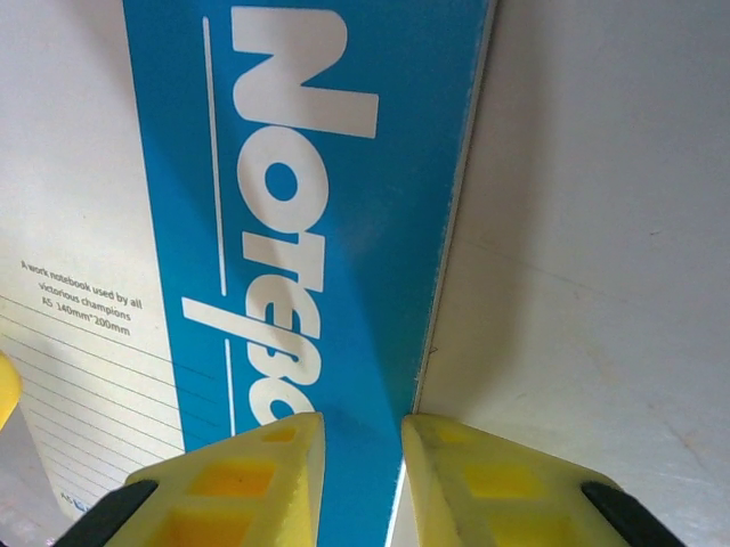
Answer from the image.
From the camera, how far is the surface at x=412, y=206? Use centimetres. About 7.0 centimetres.
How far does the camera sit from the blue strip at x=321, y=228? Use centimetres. It's 7.8 centimetres away.
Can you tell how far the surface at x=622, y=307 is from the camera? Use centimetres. Maybe 6.4 centimetres.
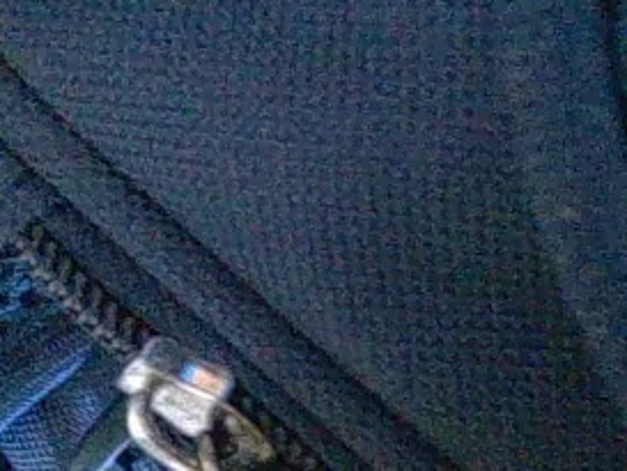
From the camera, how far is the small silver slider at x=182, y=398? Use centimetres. About 8.0 centimetres.
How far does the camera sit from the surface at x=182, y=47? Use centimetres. It's 7.4 centimetres away.
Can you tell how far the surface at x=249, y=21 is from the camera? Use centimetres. Maybe 7.2 centimetres.
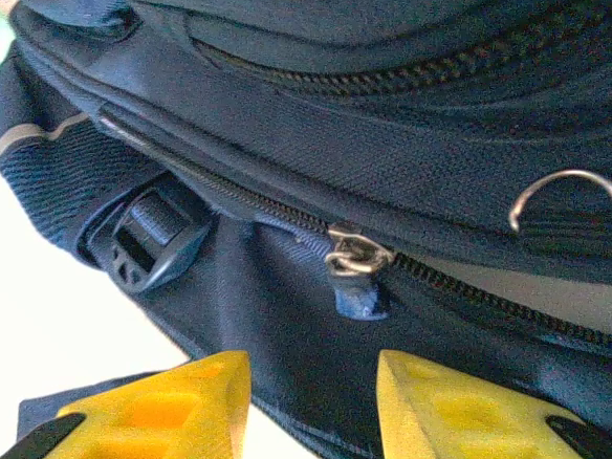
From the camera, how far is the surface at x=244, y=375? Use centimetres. About 8.9 centimetres.
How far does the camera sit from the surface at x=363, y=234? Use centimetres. It's 8.9 centimetres away.
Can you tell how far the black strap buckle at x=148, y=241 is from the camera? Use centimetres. Maybe 14.0 centimetres.
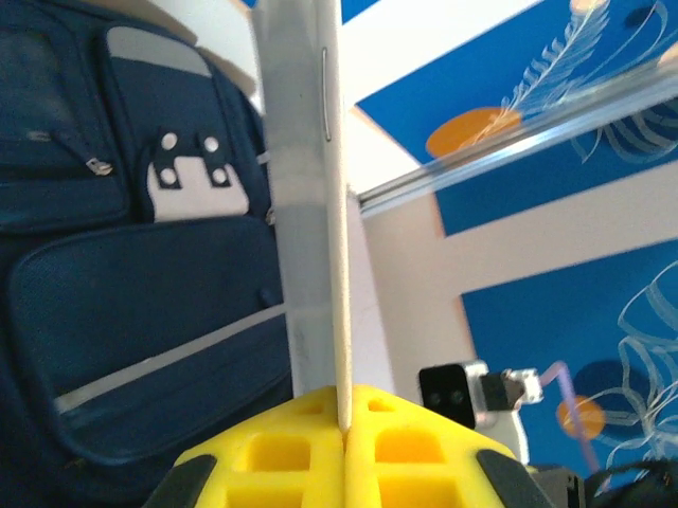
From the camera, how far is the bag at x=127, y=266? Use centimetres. About 29.7 centimetres.
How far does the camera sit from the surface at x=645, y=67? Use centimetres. It's 61.2 centimetres away.
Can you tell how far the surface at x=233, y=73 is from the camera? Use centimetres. Maybe 50.4 centimetres.
